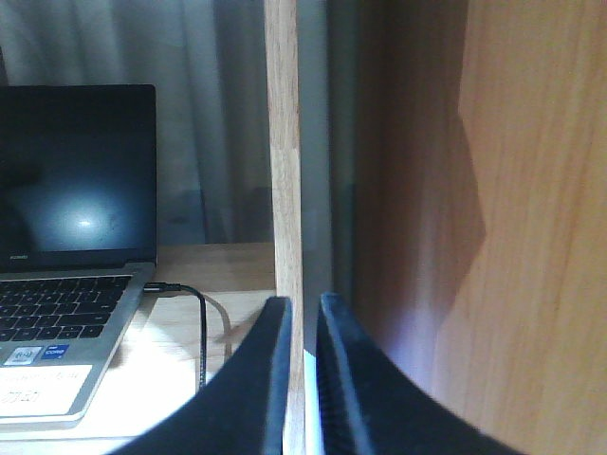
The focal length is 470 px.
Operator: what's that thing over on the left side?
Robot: an open laptop
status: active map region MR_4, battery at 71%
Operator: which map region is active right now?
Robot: MR_4
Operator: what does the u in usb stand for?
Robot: universal
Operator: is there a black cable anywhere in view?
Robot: yes, there's a black cable on the light wooden surface.
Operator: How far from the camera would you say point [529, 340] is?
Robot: 328 mm
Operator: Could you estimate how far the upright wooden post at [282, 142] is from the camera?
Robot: 265 mm
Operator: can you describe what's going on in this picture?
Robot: an open laptop with a dark screen sits on a light wooden surface at the left, with a black cable coming from its side. a pale upright post stands near the middle, and a big wooden panel fills the right side. there's a grey-blue backdrop behind it all, and blurry dark gripper fingers poke in at the bottom.
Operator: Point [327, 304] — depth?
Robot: 115 mm
